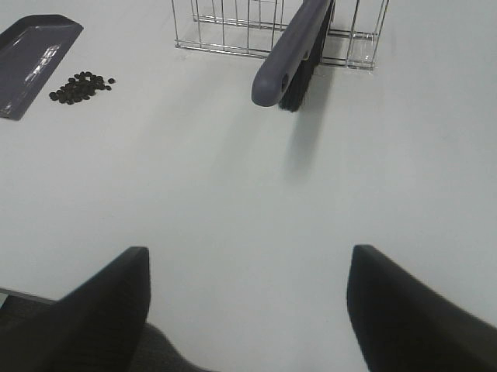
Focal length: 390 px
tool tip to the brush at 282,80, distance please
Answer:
roughly 24.6 cm
